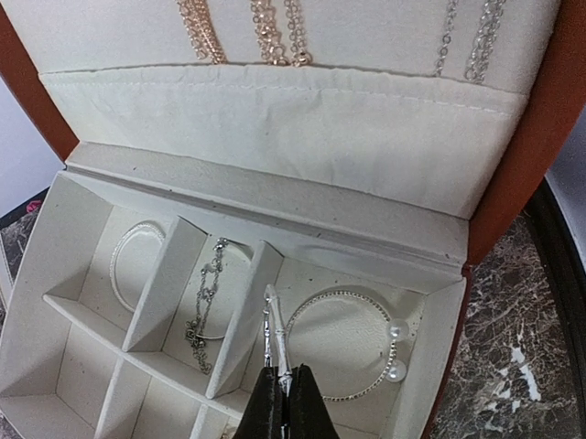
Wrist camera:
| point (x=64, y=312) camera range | 15 cm |
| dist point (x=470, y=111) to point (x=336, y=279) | 11 cm |
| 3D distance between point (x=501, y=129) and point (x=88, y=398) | 27 cm |
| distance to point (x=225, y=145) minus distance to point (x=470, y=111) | 5 cm |
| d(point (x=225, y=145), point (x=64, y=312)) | 14 cm |
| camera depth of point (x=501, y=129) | 7 cm |
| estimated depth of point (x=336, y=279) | 16 cm |
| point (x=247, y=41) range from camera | 8 cm |
